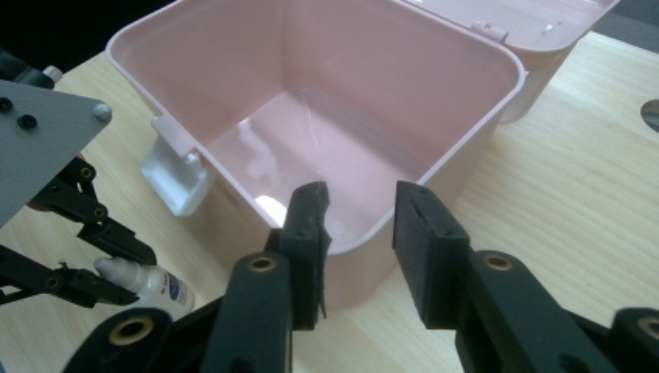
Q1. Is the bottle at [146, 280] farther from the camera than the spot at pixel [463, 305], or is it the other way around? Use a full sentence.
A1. In this photo, of the bottle at [146, 280] and the spot at pixel [463, 305], the more distant one is the bottle at [146, 280].

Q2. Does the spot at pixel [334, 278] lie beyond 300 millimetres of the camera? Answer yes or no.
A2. no

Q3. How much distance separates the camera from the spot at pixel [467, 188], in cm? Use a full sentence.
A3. In this image, the depth of the spot at pixel [467, 188] is roughly 27 centimetres.

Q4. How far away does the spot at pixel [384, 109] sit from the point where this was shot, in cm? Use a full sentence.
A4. The spot at pixel [384, 109] has a depth from the camera of 29 centimetres.

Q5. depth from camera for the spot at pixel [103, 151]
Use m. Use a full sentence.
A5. The estimated depth of the spot at pixel [103, 151] from the camera is 0.34 metres.

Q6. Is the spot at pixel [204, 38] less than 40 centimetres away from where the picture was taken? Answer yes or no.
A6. yes

